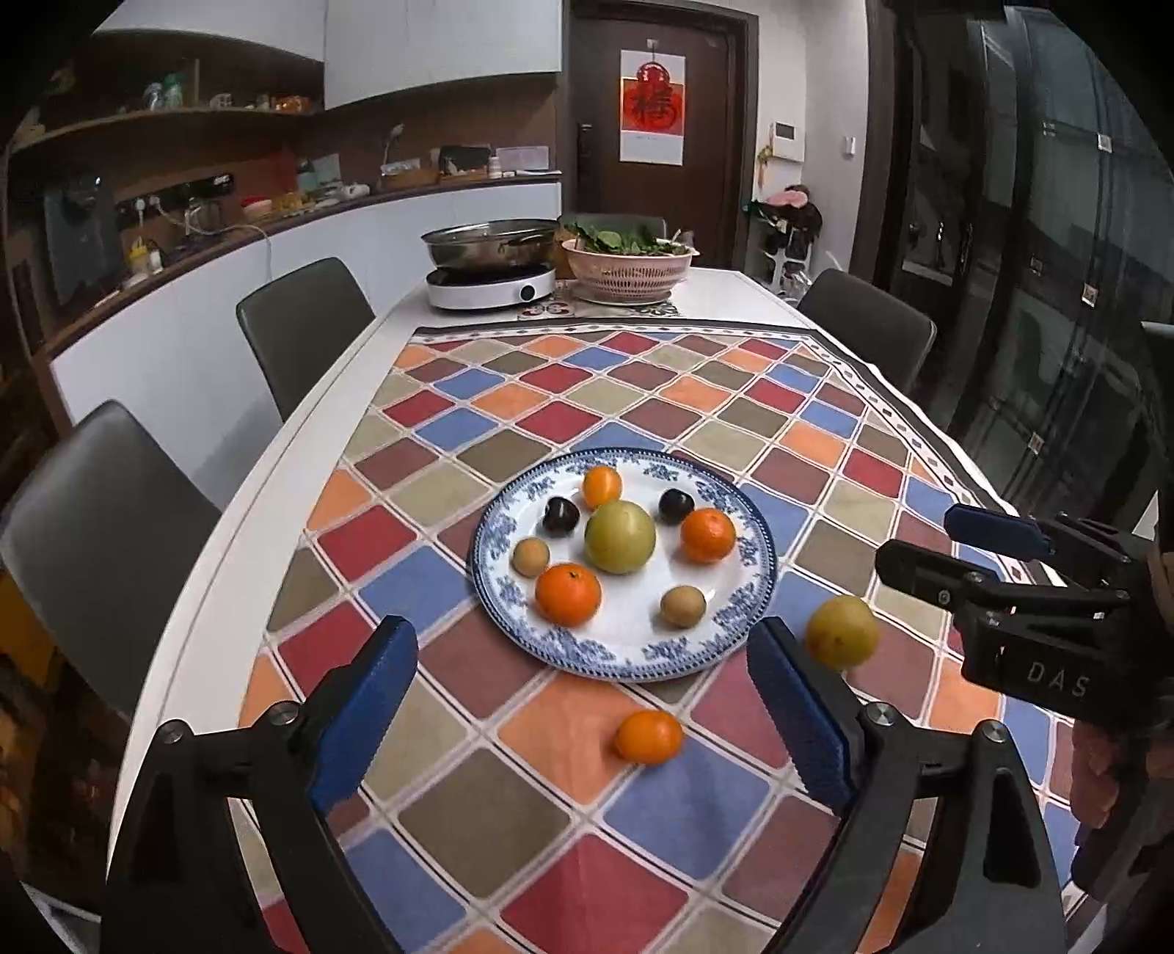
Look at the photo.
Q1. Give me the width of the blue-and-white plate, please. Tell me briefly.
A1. Around 8.4 inches across.

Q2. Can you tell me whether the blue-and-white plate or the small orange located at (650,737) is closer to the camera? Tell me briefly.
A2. The small orange, I think.

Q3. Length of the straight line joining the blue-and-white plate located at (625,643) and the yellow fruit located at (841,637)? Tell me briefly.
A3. roughly 5.1 inches

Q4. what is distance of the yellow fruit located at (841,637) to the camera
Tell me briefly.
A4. Looks like 8.7 inches.

